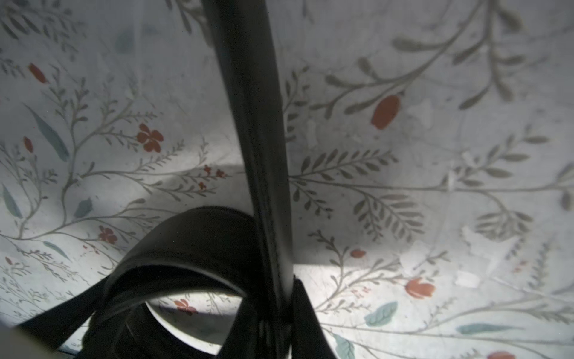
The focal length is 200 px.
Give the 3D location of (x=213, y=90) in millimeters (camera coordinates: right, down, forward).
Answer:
(-27, -32, 82)

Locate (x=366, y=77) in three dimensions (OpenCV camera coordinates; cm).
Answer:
(3.0, -3.1, 6.8)

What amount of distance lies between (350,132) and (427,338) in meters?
0.12

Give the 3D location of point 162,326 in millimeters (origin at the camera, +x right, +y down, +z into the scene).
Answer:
(-90, 109, 156)

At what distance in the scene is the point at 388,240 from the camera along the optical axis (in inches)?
3.55

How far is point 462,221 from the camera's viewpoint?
0.08 metres

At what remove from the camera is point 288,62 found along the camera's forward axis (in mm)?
71

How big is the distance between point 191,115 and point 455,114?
10.0 centimetres

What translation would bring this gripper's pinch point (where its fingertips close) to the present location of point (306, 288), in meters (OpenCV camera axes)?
(0.015, 0.009, 0.019)

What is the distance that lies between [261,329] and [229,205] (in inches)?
2.07

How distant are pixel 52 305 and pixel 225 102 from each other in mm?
305

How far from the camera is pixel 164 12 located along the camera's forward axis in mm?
74

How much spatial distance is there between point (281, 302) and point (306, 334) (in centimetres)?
1.5

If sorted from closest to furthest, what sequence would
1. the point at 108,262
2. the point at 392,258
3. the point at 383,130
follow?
the point at 383,130 → the point at 392,258 → the point at 108,262

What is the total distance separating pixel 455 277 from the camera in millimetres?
90

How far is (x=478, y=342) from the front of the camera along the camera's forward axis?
101 mm

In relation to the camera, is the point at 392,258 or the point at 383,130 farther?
the point at 392,258

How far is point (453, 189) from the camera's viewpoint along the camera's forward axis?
75mm

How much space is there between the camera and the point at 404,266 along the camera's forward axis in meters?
0.09

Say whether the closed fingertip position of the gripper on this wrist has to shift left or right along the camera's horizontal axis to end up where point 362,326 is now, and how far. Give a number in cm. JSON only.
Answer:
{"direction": "right", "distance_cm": 4.8}

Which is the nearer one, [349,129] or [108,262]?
[349,129]

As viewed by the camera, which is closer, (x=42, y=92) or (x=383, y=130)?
(x=383, y=130)

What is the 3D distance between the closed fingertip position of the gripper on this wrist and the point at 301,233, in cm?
2.7

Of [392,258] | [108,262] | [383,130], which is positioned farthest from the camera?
[108,262]

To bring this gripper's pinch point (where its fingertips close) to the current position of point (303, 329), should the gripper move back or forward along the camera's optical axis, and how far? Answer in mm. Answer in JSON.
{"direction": "back", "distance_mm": 31}

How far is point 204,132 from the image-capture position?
90mm

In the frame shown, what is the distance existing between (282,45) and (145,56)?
5.8 cm
